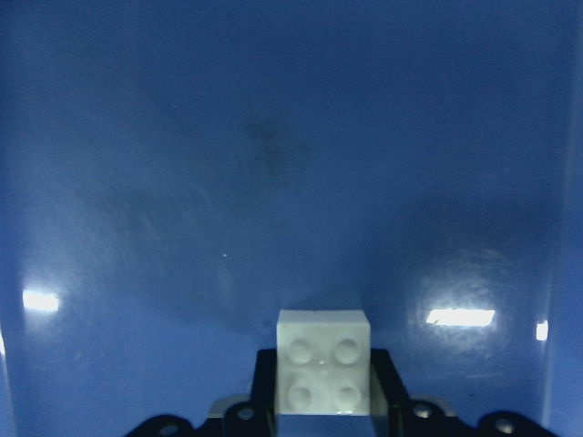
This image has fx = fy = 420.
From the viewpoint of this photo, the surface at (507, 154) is 15.4 cm away.
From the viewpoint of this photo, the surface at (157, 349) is 17.4 cm away.
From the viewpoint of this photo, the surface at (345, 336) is 14.5 cm away.
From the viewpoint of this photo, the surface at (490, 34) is 14.7 cm away.
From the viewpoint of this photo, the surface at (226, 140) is 15.8 cm away.
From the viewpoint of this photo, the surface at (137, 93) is 15.7 cm away.
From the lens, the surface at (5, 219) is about 16.6 cm away.
